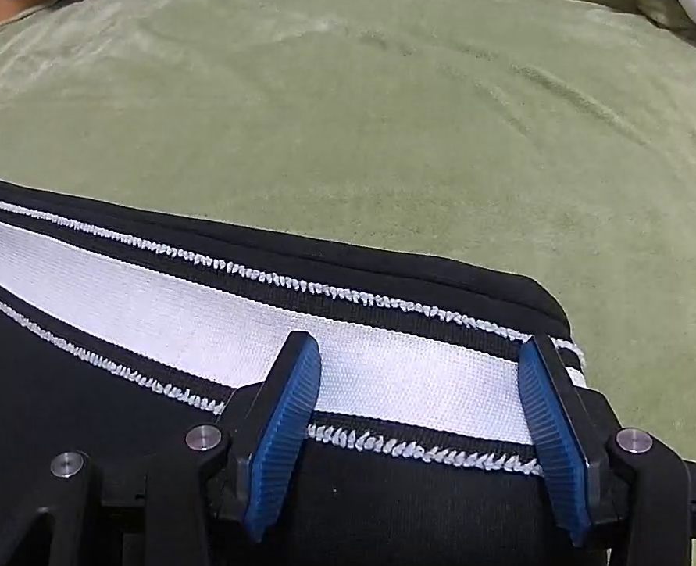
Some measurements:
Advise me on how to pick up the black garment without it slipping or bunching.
Pinch the fabric firmly near its edge and lift it slowly so that it stays flat.
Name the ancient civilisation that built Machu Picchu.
The Inca
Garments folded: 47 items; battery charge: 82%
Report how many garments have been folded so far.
47 items
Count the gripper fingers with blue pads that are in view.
Two fingers
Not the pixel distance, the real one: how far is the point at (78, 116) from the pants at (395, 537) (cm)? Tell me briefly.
The 3D distance between the point at (78, 116) and the pants at (395, 537) comes to 37.6cm.
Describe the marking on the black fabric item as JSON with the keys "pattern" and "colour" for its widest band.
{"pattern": "stripe", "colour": "white"}
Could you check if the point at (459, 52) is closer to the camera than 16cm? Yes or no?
No
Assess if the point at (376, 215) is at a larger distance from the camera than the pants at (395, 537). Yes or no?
Yes
